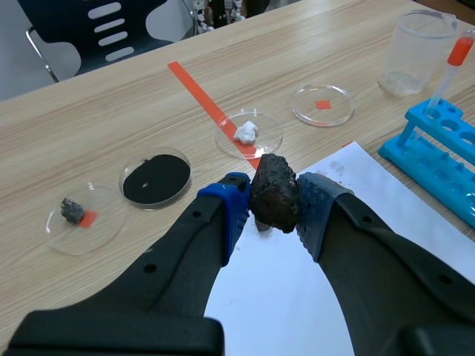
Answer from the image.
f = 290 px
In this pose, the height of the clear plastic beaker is nine centimetres.
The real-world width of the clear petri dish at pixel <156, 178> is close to nine centimetres.
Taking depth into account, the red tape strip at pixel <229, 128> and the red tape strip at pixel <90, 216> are twenty-one centimetres apart.
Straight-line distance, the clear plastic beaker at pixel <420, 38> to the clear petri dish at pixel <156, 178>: thirty-nine centimetres.
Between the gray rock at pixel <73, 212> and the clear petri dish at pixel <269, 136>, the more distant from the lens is the clear petri dish.
